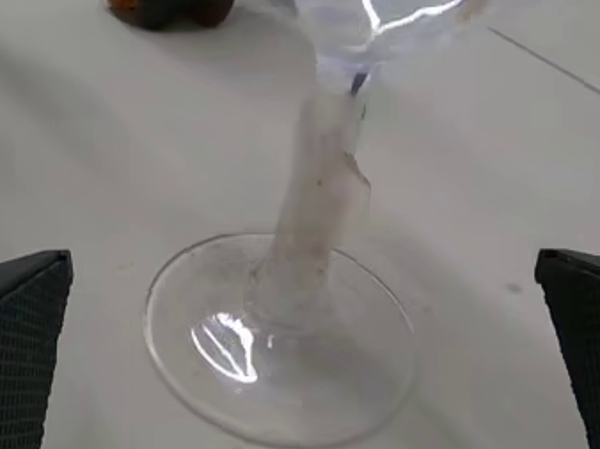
Depth estimate for the spot at (228,251), please. Give it in cm. 19.3 cm
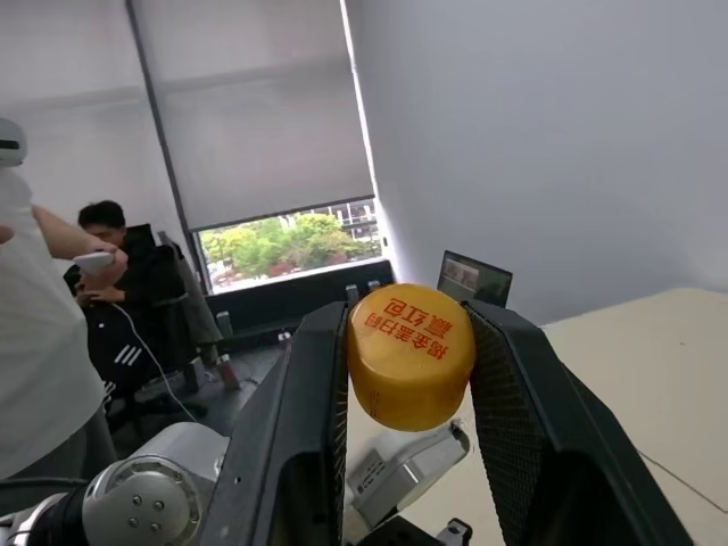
Depth estimate for the spot at (388,396), please. Give it in cm. 8.5 cm
